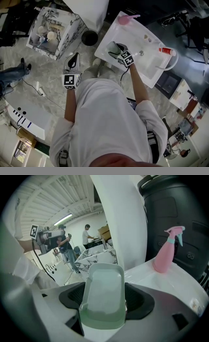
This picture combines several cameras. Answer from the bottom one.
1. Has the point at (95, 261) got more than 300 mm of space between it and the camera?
yes
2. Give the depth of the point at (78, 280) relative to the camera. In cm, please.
134.8 cm
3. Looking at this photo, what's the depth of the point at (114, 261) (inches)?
21.5 in
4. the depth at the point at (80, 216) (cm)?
259.3 cm
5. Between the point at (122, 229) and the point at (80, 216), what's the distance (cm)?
405.8 cm
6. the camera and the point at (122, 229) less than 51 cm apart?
yes
